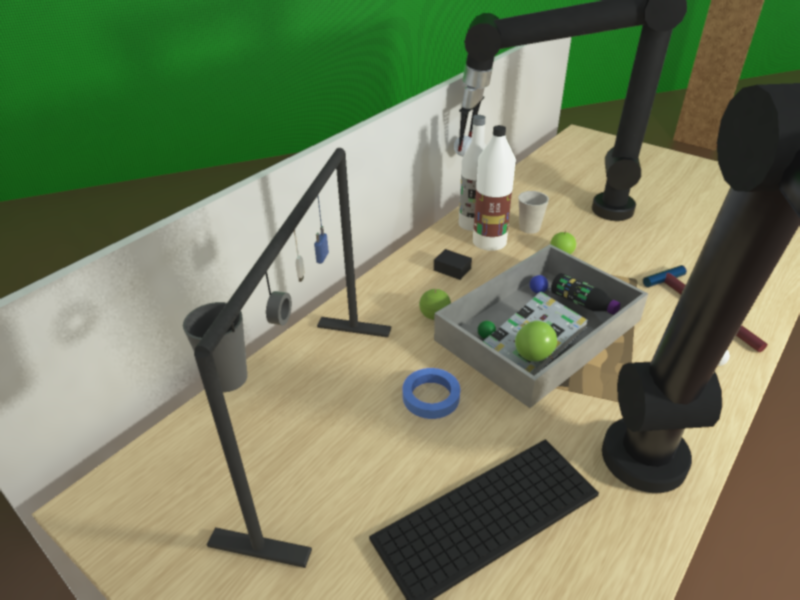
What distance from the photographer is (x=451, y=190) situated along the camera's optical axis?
1.820 metres

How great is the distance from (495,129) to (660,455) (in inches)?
31.31

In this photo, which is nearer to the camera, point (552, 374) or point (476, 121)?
point (552, 374)

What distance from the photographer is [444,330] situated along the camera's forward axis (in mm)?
1278

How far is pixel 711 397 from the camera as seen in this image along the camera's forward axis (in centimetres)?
92.5

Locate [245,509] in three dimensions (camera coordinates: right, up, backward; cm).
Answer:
(-21.8, -29.5, -87.4)

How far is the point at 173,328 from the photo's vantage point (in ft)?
3.858

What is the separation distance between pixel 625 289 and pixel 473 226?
460 millimetres

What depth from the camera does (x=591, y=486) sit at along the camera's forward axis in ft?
3.346

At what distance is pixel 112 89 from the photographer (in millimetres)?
2945

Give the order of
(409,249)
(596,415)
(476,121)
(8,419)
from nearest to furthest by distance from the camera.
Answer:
(8,419), (596,415), (476,121), (409,249)

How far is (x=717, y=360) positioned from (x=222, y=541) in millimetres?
774

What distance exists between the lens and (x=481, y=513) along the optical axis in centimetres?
98.1

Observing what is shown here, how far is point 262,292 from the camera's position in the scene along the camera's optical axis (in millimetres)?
1336

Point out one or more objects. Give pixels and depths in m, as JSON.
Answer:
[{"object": "ball", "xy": [486, 329], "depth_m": 1.294}, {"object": "box", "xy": [452, 264], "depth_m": 1.486}]

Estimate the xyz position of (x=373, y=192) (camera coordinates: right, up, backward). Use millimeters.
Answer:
(-65, 263, -1518)

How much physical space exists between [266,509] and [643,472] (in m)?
0.619

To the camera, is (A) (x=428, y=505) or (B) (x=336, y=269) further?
(B) (x=336, y=269)
